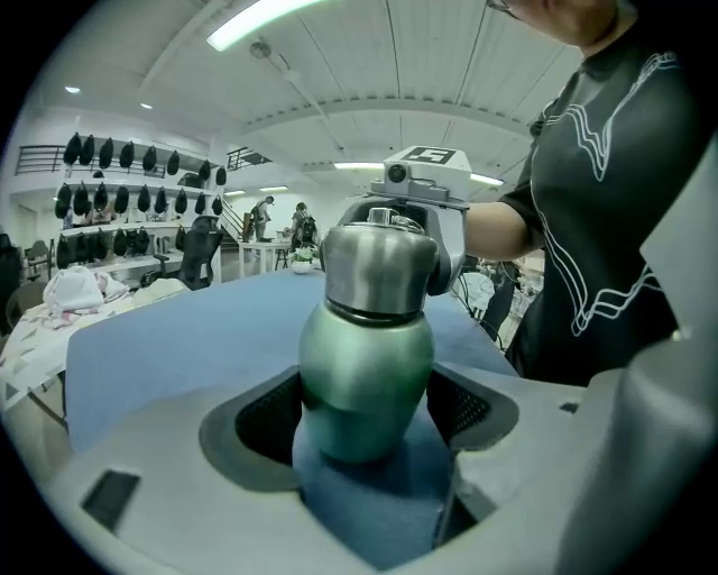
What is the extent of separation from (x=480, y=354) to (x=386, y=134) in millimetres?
3384

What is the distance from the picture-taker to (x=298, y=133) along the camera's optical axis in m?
2.332

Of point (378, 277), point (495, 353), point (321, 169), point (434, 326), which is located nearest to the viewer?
point (378, 277)

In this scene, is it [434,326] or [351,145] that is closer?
[434,326]

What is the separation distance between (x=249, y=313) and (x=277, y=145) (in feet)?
13.646

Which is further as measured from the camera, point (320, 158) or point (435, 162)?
point (320, 158)

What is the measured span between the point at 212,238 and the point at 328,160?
3.383 metres

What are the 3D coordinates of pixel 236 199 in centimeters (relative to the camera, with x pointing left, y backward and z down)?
(451.3, -484.6, -305.4)

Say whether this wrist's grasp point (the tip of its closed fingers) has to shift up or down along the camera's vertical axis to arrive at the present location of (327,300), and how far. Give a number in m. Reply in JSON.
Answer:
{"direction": "up", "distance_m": 0.045}

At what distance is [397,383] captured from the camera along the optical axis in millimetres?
75

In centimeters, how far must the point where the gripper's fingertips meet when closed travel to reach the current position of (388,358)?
4.1

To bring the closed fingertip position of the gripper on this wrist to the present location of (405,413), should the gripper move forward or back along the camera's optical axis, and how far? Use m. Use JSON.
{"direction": "back", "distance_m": 0.026}

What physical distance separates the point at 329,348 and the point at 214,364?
0.536 ft

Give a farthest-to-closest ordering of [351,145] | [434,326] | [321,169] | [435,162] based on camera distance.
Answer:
[321,169] > [351,145] > [434,326] > [435,162]

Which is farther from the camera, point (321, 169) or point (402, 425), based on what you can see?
point (321, 169)

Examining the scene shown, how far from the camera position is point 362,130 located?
7.436ft

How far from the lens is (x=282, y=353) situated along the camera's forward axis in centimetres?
17.9

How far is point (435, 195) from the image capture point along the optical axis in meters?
0.140

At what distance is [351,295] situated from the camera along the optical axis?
0.248 feet

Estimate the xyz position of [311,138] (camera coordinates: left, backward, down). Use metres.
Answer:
(0.968, -2.546, -2.770)

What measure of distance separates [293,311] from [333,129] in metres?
3.358

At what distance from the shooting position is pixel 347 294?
77 millimetres

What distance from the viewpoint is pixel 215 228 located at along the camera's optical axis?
1.326 meters

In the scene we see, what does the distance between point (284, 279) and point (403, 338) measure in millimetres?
481

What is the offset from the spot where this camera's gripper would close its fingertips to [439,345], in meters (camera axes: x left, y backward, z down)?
(-0.106, -0.121, 0.037)

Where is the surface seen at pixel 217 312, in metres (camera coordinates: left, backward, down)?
(0.247, -0.234, 0.048)

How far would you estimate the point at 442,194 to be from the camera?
13.8 cm
